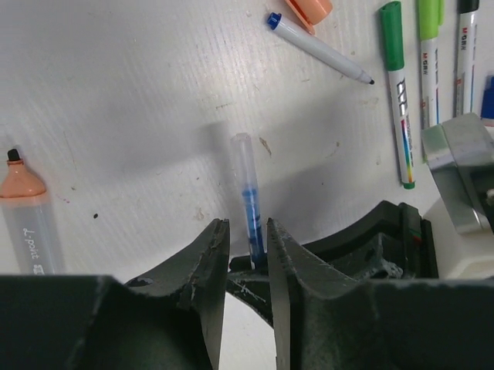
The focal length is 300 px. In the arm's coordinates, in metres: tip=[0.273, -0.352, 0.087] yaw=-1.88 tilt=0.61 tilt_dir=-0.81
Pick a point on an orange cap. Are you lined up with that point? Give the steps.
Orange cap: pixel (311, 11)
Spot straight below the gripper: (217, 182)
Gap right in the image ≈ 0.052 m
Gap up in the image ≈ 0.104 m
Image right, in the arm's axes = (cos(yaw), sin(yaw)) = (cos(-1.88), sin(-1.88)) = (-0.304, -0.953)
Image up, in the arm's axes = (-sin(yaw), cos(yaw)) = (0.953, -0.304)
Move = gap right · image right + gap up · image up = 0.052 · (-0.304, -0.953) + 0.104 · (0.953, -0.304) = (0.083, -0.081) m
Target = tip + move = (0.273, -0.352) + (0.083, -0.081) = (0.356, -0.433) m
Distance to move = √(0.083² + (-0.081)²) = 0.116 m
Lined up (within 0.02 m)? 0.116 ≥ 0.02, so no
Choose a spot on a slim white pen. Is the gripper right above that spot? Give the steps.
Slim white pen: pixel (283, 27)
Spot straight below the gripper: (217, 182)
Gap right in the image ≈ 0.040 m
Gap up in the image ≈ 0.097 m
Image right, in the arm's axes = (cos(yaw), sin(yaw)) = (cos(-1.88), sin(-1.88)) = (-0.304, -0.953)
Image up, in the arm's axes = (-sin(yaw), cos(yaw)) = (0.953, -0.304)
Move = gap right · image right + gap up · image up = 0.040 · (-0.304, -0.953) + 0.097 · (0.953, -0.304) = (0.080, -0.068) m
Target = tip + move = (0.273, -0.352) + (0.080, -0.068) = (0.353, -0.420) m
Distance to move = √(0.080² + (-0.068)²) = 0.105 m
Lined up (within 0.02 m)? 0.105 ≥ 0.02, so no
